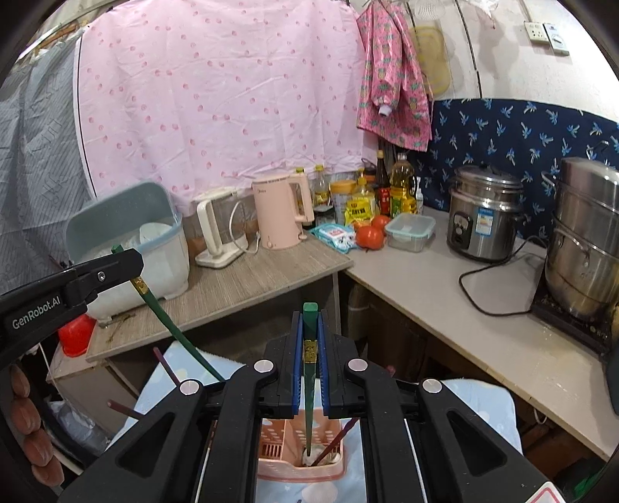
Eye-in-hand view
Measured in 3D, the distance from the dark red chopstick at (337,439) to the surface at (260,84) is 97.4 centimetres.
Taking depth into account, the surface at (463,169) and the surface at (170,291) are 89.9 centimetres apart.
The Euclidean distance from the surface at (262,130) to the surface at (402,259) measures 64.8 centimetres.
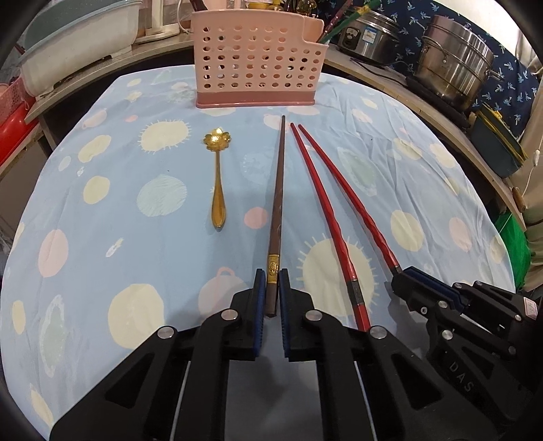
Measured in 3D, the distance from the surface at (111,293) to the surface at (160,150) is 15.3 centimetres.
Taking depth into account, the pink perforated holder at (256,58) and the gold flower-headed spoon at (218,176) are 17.4 centimetres apart.
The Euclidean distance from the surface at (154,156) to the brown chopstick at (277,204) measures 14.0 centimetres.
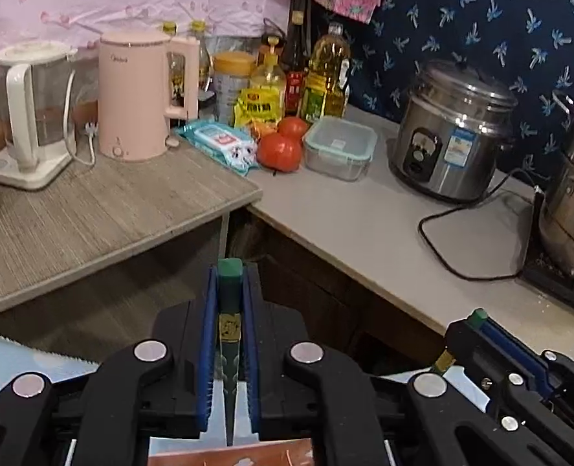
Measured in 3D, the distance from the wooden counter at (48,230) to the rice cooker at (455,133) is 73.3 centimetres.
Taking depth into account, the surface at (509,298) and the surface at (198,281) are 65.5 centimetres apart.
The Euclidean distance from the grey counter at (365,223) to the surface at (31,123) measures 59.8 centimetres.
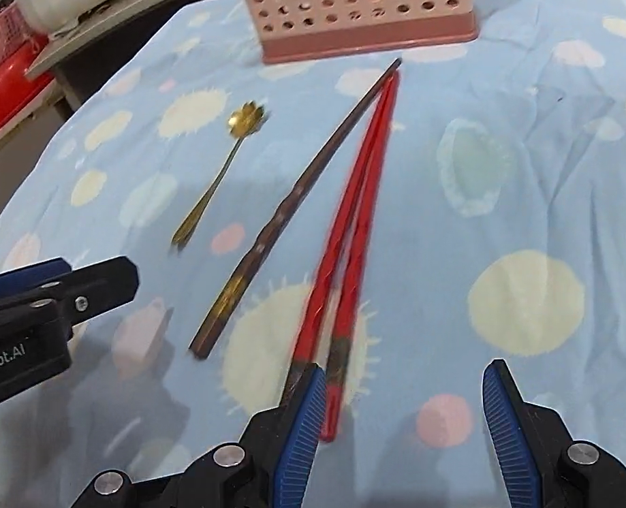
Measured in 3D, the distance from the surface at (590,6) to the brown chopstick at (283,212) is 34.0 centimetres.
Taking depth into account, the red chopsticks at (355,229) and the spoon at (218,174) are 10.7 centimetres apart.
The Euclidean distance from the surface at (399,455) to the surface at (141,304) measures 14.7 centimetres.
